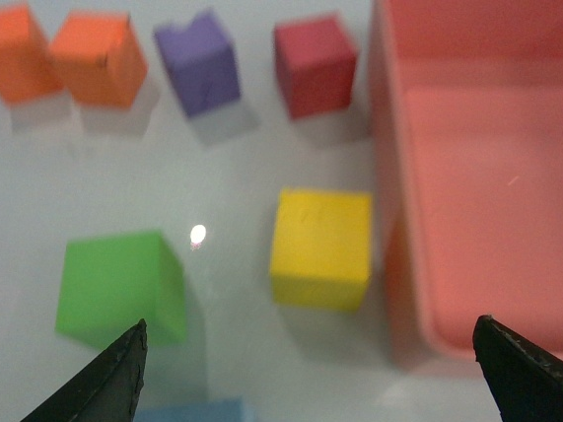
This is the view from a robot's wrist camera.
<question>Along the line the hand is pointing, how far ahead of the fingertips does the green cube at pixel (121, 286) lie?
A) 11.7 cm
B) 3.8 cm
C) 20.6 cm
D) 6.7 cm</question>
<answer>A</answer>
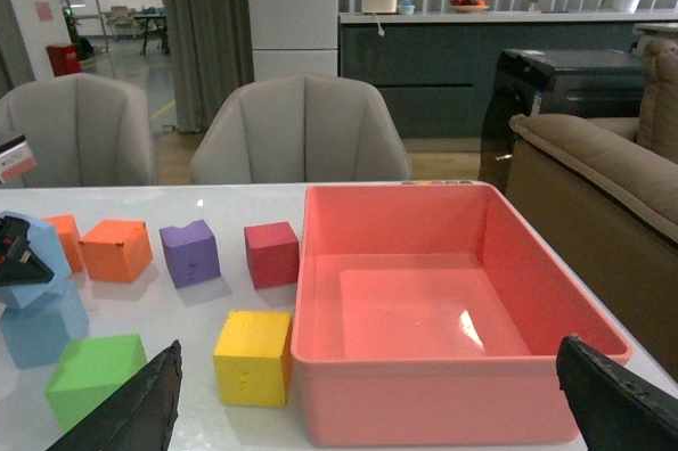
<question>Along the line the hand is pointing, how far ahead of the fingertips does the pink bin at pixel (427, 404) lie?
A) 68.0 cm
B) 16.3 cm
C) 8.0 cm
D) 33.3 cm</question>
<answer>B</answer>
